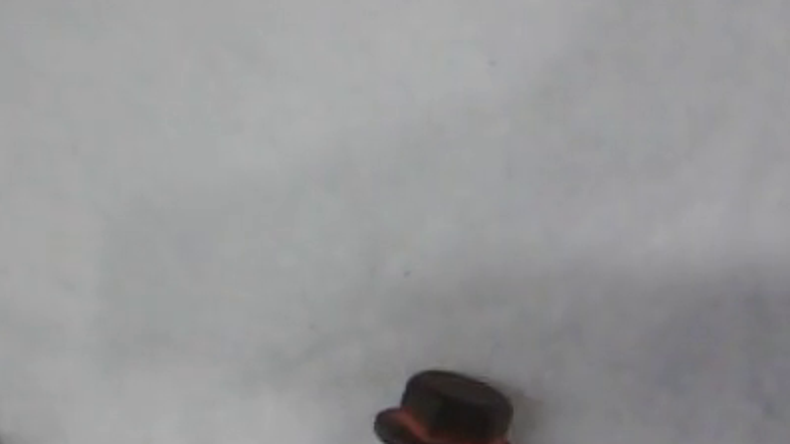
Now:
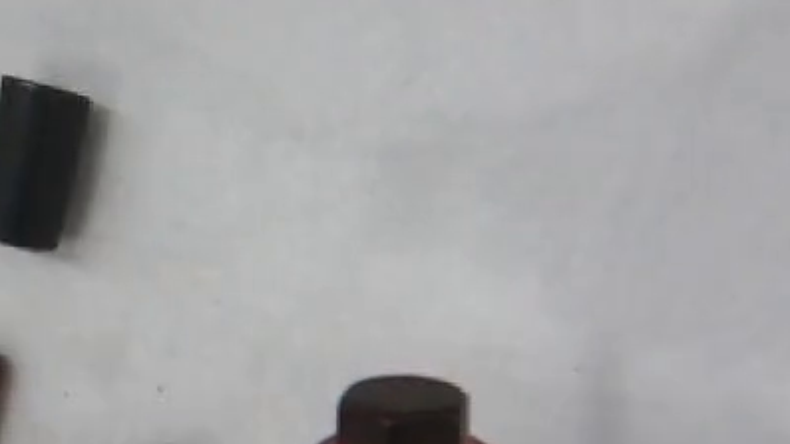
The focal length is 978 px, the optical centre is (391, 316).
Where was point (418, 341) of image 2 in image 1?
out of view
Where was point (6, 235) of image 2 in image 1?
out of view
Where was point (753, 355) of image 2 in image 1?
out of view
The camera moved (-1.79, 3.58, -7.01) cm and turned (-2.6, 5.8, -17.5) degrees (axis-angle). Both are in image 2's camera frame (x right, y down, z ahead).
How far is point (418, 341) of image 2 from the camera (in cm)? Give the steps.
In image 1: out of view, so can't triangulate
Depth by eye ≈ 22.7 cm
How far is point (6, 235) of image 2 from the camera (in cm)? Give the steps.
In image 1: out of view, so can't triangulate
Depth by eye ≈ 20.6 cm
